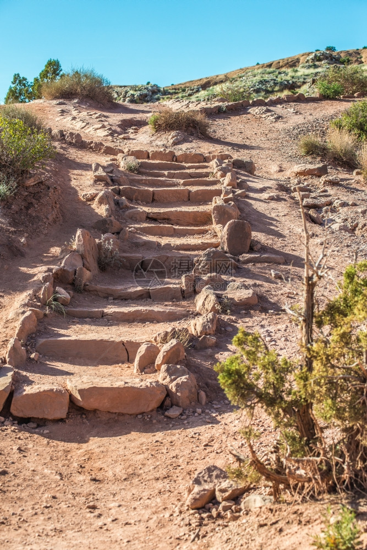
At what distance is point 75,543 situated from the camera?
9.26ft

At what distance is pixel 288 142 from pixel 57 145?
633 cm

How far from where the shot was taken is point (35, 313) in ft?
18.5

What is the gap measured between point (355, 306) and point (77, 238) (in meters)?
5.05

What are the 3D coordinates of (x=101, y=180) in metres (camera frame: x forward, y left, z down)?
(9.89, 1.69, -1.94)

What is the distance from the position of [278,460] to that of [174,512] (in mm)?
779

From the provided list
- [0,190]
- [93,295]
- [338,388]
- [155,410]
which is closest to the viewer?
[338,388]

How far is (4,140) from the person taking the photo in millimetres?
8359

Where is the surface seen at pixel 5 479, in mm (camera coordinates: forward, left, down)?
(3537, 1310, 1510)

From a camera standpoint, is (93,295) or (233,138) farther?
(233,138)

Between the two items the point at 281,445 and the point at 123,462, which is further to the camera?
the point at 123,462

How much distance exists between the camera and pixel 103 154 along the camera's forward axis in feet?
38.8

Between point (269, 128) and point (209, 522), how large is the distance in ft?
43.7

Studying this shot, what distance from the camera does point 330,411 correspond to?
248cm

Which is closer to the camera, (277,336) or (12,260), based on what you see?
(277,336)

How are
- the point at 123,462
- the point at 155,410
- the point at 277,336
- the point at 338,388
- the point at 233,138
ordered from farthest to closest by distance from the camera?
1. the point at 233,138
2. the point at 277,336
3. the point at 155,410
4. the point at 123,462
5. the point at 338,388

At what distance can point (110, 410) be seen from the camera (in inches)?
174

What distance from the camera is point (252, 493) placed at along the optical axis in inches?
118

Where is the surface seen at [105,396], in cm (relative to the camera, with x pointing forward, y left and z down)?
(439, 71, 111)

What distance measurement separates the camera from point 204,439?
403 centimetres

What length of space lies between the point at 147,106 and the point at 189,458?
53.5 ft

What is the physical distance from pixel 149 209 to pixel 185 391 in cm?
532

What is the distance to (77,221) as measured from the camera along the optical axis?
8461 millimetres
